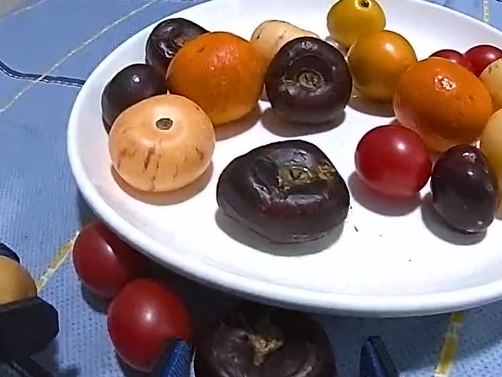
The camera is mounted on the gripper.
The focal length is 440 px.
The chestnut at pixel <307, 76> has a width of 1.6in.
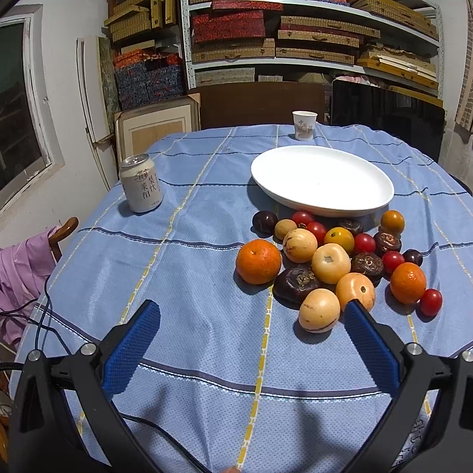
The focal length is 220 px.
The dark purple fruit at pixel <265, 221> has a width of 1.2in.
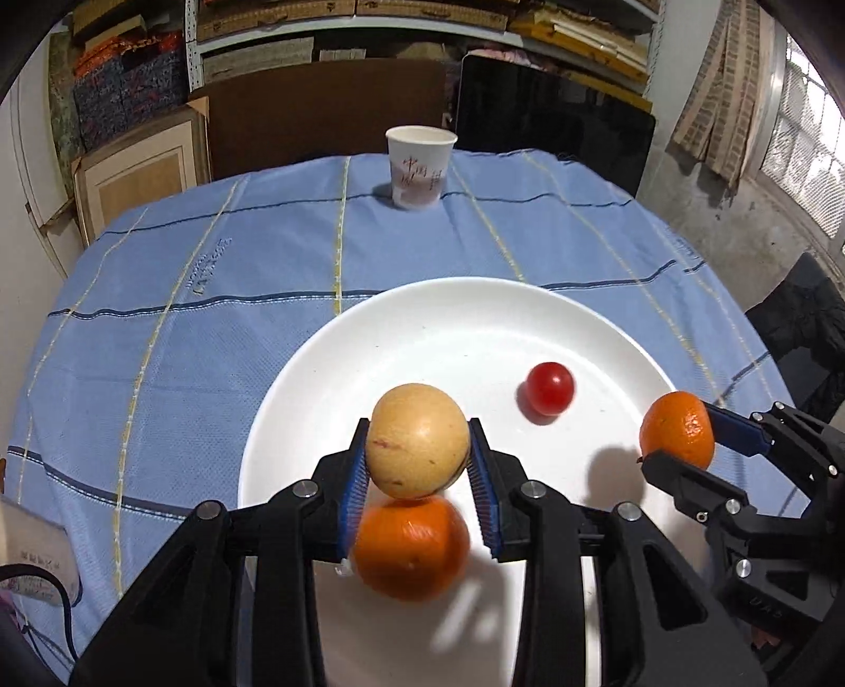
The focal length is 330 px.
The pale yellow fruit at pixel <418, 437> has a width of 1.3in.
